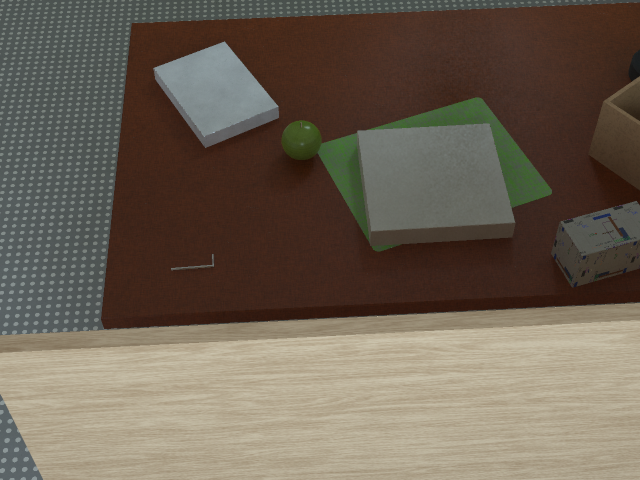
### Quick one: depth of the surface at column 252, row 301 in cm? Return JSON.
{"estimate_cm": 147}

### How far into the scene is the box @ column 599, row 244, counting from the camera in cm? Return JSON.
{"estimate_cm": 144}

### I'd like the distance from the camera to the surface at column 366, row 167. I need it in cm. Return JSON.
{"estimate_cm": 159}

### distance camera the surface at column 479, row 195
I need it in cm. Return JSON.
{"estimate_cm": 155}

